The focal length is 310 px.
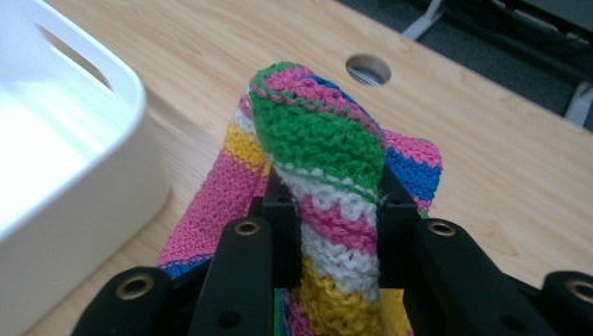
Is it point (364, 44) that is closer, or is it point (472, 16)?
point (364, 44)

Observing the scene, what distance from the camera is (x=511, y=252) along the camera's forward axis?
0.233 meters

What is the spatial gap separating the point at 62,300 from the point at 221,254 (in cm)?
17.7

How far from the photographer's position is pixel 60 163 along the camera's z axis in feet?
0.741

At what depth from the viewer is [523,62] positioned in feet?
4.804

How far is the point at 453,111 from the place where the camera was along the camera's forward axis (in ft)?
1.011

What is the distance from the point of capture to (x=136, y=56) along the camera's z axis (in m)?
0.293

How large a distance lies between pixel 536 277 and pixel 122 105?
12.58 inches

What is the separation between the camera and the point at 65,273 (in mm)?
161

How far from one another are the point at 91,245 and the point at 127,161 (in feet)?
0.188

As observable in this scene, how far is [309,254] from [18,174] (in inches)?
9.76

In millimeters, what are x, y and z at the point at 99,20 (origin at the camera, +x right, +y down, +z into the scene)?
(-205, -154, 316)

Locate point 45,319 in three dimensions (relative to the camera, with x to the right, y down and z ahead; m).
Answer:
(-0.144, 0.087, 0.173)

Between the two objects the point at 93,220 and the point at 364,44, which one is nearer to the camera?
the point at 93,220

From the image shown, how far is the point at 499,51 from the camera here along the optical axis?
149.1 centimetres

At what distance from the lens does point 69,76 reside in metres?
0.231

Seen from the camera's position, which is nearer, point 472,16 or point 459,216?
point 459,216

